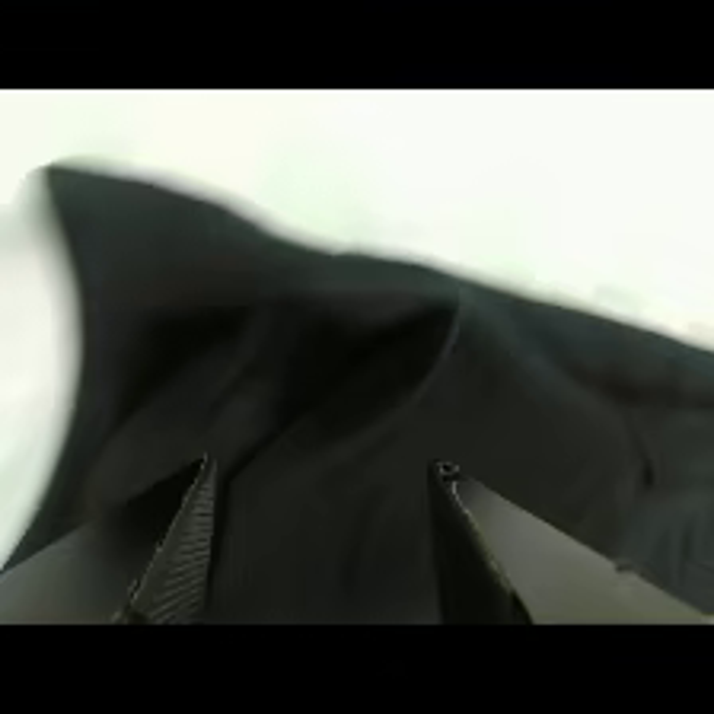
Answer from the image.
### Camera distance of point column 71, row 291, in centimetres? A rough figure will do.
It's roughly 19 cm from the lens.

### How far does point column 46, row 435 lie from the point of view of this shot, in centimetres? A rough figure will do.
The depth is 20 cm.

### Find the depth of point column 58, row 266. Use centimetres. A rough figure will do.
Roughly 19 cm from the viewpoint.

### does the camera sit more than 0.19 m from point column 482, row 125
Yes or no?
Yes.

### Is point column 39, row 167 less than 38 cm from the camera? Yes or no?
Yes.

